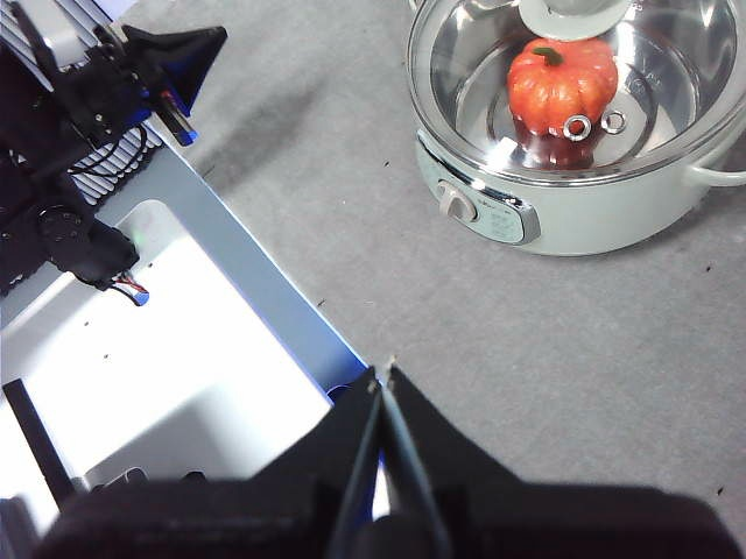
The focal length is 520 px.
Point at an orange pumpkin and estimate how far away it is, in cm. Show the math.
Pixel: (561, 80)
Endpoints: (507, 87), (616, 87)
Size in the image = 616 - 507 = 109 px
Real size ≈ 7.9 cm
Depth = focal length · real size / size in the image = 520 · 7.9 / 109 = 37.7 cm
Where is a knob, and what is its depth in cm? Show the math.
Pixel: (457, 206)
Endpoints: (438, 189), (470, 221)
Size in the image = √((470 - 438)² + (221 - 189)²) = 45 px
Real size ≈ 3.5 cm
Depth = focal length · real size / size in the image = 520 · 3.5 / 45 = 40.4 cm
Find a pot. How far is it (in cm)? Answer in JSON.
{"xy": [542, 195], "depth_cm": 34.2}
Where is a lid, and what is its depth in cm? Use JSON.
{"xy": [680, 90], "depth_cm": 42.4}
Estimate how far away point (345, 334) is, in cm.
48.0
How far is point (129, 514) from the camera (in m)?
0.05
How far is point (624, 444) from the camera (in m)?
0.39
